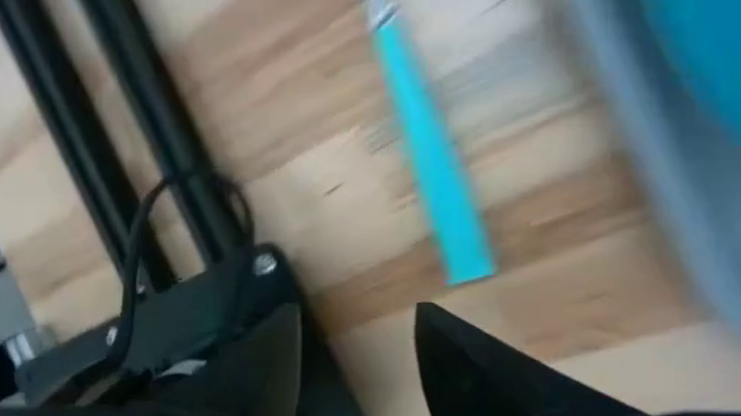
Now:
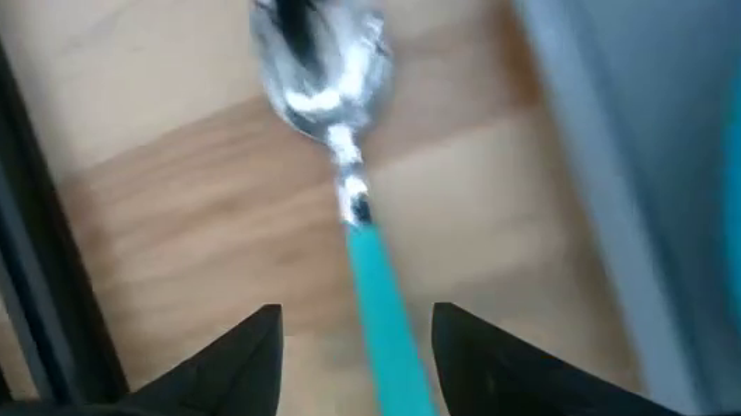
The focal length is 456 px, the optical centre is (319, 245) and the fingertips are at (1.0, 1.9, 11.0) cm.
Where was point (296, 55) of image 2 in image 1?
out of view
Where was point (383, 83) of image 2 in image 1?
out of view
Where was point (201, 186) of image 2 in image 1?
[265, 30]
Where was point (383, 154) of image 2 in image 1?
out of view
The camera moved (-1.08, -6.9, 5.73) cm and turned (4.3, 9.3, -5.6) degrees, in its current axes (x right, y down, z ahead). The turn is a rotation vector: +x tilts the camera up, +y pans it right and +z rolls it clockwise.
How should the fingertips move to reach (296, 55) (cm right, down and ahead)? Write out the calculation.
In image 1: out of view, so can't triangulate
Depth ≈ 13.2 cm
Right of the camera = (x − centre x) × depth / focal length = (296 − 319) × 13.2 / 456 = -0.7 cm
Down from the camera = (y − centre y) × depth / focal length = (55 − 245) × 13.2 / 456 = -5.5 cm
Offset = (right, down, depth) − fingertips = (-0.7, -5.5, 13.2) − (1.0, 1.9, 11.0) = (-1.7, -7.4, 2.2) cm
If I closed now, would that point be between the fingertips? no
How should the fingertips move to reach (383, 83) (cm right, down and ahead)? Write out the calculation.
In image 1: out of view, so can't triangulate
Depth ≈ 13.4 cm
Right of the camera = (x − centre x) × depth / focal length = (383 − 319) × 13.4 / 456 = 1.9 cm
Down from the camera = (y − centre y) × depth / focal length = (83 − 245) × 13.4 / 456 = -4.8 cm
Offset = (right, down, depth) − fingertips = (1.9, -4.8, 13.4) − (1.0, 1.9, 11.0) = (0.9, -6.7, 2.4) cm
If I closed now, would that point be between the fingertips? no
